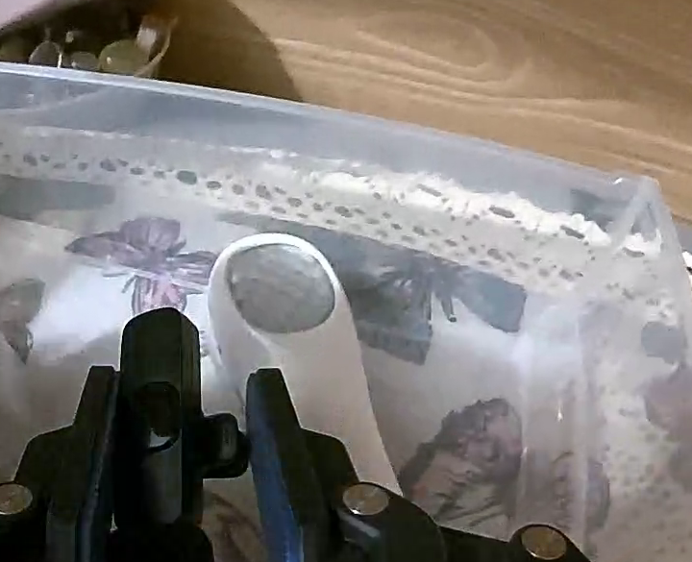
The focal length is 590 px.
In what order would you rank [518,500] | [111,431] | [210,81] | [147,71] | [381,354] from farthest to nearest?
1. [210,81]
2. [147,71]
3. [381,354]
4. [518,500]
5. [111,431]

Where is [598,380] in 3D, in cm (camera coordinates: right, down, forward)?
(9.3, 3.6, 19.9)

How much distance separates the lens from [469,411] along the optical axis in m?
0.192

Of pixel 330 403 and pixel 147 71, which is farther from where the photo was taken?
pixel 147 71

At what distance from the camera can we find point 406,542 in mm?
76

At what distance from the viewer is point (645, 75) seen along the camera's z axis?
0.814 ft

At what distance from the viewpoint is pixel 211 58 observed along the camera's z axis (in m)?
0.284

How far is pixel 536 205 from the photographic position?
0.592 feet

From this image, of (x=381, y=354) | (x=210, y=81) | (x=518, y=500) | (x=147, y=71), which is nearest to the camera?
(x=518, y=500)

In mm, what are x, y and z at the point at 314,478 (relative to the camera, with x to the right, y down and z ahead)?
(-4, 30, 88)

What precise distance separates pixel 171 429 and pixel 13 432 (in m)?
0.089

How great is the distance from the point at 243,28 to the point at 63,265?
0.488 feet

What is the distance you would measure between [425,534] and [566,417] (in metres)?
0.135

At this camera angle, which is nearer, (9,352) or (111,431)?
(111,431)

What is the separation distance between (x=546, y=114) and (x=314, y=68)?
11.8 cm

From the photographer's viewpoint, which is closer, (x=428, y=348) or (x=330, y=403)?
(x=330, y=403)

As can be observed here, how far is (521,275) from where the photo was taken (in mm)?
229

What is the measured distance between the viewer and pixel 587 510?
0.171m

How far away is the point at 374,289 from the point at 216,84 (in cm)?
15.2

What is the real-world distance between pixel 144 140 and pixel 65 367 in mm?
86

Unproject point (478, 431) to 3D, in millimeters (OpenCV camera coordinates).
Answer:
(45, 48, 187)

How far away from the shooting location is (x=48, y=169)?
0.709 ft

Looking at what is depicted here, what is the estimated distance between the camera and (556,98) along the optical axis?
0.269 meters
